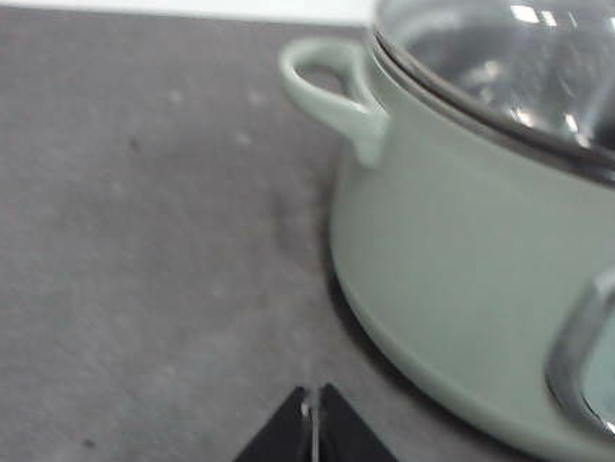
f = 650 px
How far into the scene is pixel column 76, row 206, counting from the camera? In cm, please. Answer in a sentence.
It's roughly 39.7 cm from the lens.

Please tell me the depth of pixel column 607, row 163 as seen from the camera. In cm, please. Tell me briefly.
19.1 cm.

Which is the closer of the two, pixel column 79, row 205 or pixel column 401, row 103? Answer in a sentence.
Pretty sure it's pixel column 401, row 103.

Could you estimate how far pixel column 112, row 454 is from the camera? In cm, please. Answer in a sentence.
It's roughly 25.8 cm from the lens.

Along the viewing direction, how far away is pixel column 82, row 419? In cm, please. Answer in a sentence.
The camera is 27.0 cm from pixel column 82, row 419.

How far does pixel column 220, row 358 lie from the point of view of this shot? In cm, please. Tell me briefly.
30.5 cm, roughly.

